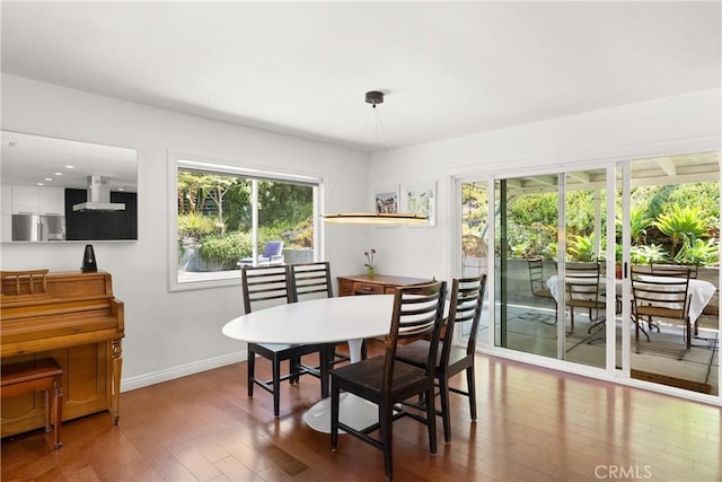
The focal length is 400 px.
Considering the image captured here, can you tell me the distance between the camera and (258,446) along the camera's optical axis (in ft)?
8.01

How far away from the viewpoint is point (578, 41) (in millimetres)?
2254

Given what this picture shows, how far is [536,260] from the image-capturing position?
4062 millimetres

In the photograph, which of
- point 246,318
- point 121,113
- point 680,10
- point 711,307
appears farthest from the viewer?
point 711,307

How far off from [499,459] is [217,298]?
9.12ft

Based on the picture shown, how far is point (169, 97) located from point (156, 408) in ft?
7.77

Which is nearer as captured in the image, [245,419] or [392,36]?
[392,36]

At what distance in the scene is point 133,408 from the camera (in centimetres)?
297

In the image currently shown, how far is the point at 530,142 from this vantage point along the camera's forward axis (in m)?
3.95

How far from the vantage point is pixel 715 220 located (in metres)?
5.46

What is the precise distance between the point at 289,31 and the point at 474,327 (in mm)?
2136

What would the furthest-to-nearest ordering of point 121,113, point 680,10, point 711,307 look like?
1. point 711,307
2. point 121,113
3. point 680,10

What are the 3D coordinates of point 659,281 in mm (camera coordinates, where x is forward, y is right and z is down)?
(4469, 3309, 450)

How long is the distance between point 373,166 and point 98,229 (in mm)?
3260

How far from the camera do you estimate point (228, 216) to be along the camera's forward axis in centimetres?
415

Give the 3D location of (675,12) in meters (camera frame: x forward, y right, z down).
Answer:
(1.97, 1.54, -1.12)

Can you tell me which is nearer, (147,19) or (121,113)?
(147,19)

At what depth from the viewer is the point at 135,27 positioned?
2102 mm

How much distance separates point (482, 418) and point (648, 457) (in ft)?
3.08

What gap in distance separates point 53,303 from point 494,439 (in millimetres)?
2931

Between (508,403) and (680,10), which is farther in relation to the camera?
(508,403)

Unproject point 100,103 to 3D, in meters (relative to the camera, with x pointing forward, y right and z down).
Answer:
(3.13, -2.02, -1.07)

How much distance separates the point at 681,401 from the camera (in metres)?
3.10
